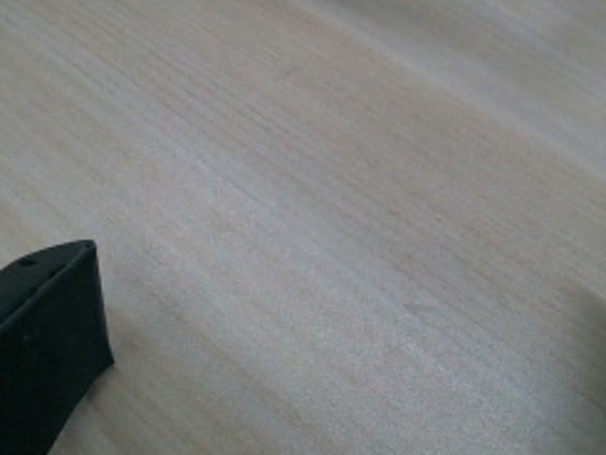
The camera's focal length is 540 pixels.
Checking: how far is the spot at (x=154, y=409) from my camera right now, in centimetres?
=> 9.6 cm
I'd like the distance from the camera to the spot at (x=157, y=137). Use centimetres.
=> 12.1 cm
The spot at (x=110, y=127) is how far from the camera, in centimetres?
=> 12.2 cm
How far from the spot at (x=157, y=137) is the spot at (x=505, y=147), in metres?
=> 0.078 m
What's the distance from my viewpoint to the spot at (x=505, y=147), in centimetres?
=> 11.8 cm
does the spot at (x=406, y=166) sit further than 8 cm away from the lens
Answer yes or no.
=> yes
